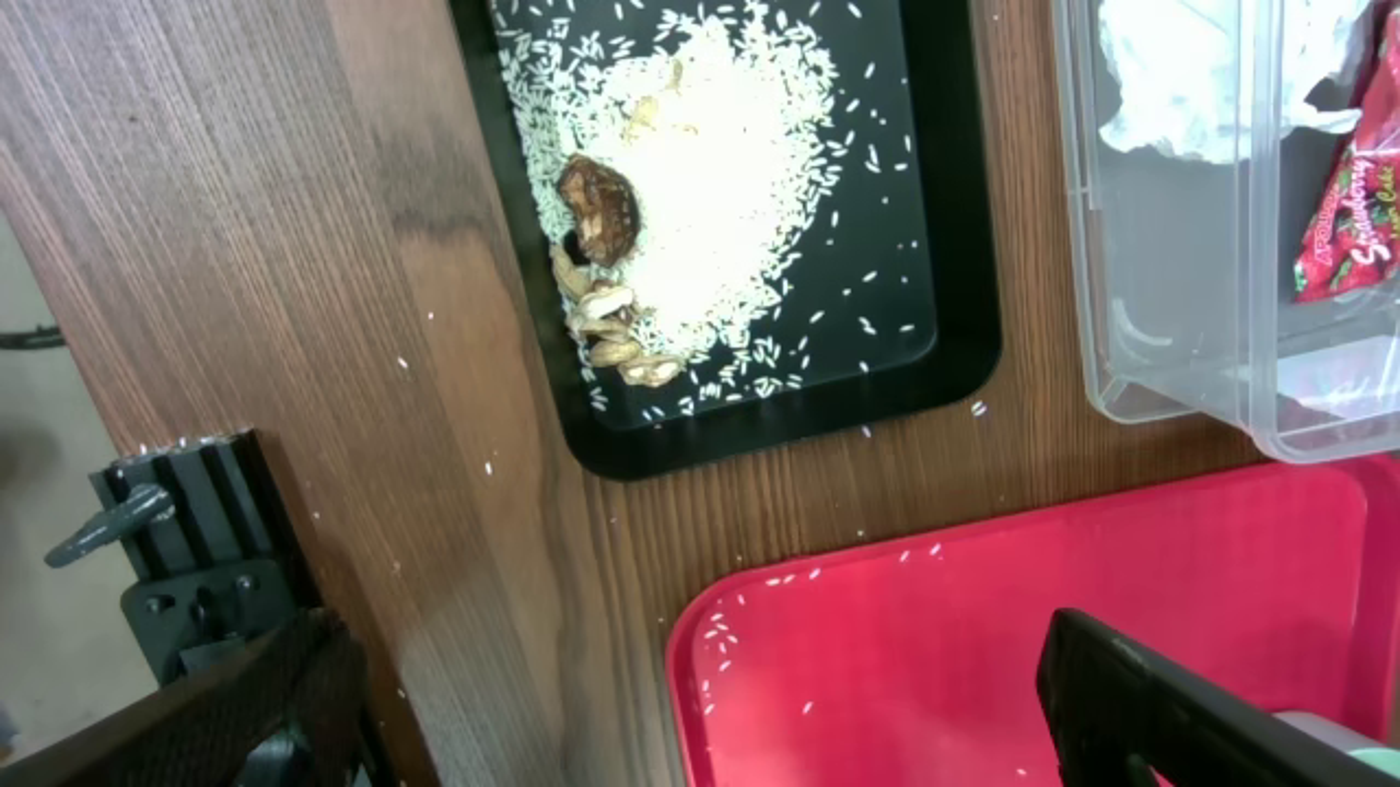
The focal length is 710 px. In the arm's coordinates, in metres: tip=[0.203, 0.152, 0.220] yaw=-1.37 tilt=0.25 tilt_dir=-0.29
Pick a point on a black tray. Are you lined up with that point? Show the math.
Black tray: at (930, 368)
Spot straight below the gripper: (638, 350)
Offset right in the picture: about 0.139 m
Offset up in the picture: about -0.010 m
Picture right, in the arm's axes = (cos(yaw), sin(yaw)) = (cos(-1.37), sin(-1.37)) = (0.199, -0.980)
Picture up, in the arm's axes = (-sin(yaw), cos(yaw)) = (0.980, 0.199)
Move = offset right * picture right + offset up * picture up = 0.139 * (0.199, -0.980) + (-0.010) * (0.980, 0.199) = (0.018, -0.138) m
New position = tip + move = (0.203, 0.152) + (0.018, -0.138) = (0.221, 0.014) m
Distance to move = sqrt(0.018^2 + (-0.138)^2) = 0.139 m
Lined up (within 0.02 m)? 0.139 >= 0.02, so no
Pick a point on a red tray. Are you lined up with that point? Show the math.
Red tray: at (854, 656)
Spot straight below the gripper: (638, 350)
Offset right in the picture: about 0.114 m
Offset up in the picture: about -0.169 m
Picture right, in the arm's axes = (cos(yaw), sin(yaw)) = (cos(-1.37), sin(-1.37)) = (0.199, -0.980)
Picture up, in the arm's axes = (-sin(yaw), cos(yaw)) = (0.980, 0.199)
Move = offset right * picture right + offset up * picture up = 0.114 * (0.199, -0.980) + (-0.169) * (0.980, 0.199) = (-0.143, -0.145) m
New position = tip + move = (0.203, 0.152) + (-0.143, -0.145) = (0.060, 0.007) m
Distance to move = sqrt((-0.143)^2 + (-0.145)^2) = 0.204 m
Lined up (within 0.02 m)? 0.204 >= 0.02, so no
